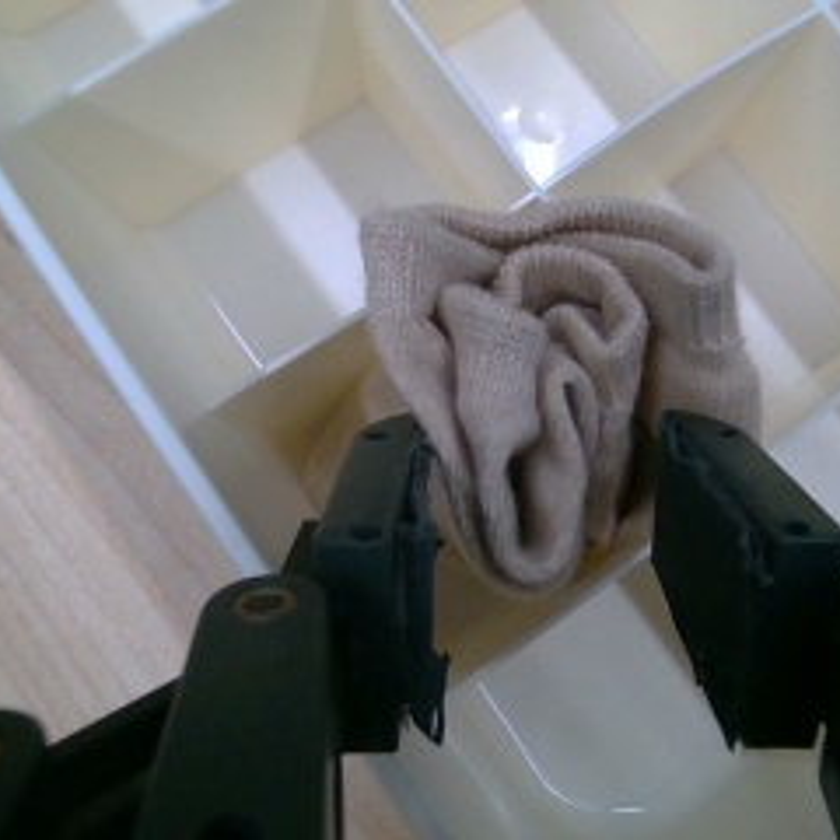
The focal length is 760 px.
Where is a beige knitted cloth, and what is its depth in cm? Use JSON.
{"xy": [554, 306], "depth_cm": 10.3}
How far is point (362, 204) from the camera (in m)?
0.17
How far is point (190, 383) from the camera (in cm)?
16.0
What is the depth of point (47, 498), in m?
0.16
